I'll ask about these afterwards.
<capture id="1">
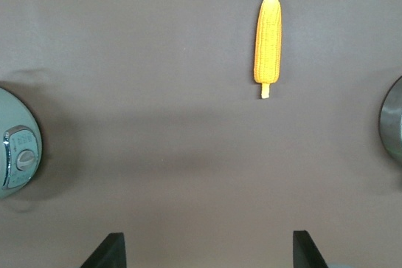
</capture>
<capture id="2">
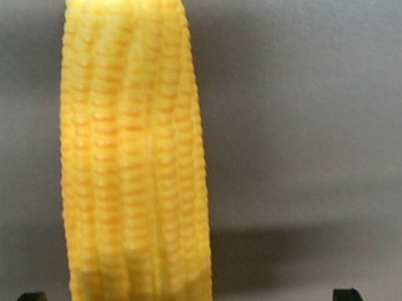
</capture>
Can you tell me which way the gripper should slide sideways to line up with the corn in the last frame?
left

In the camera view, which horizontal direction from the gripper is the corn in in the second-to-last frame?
right

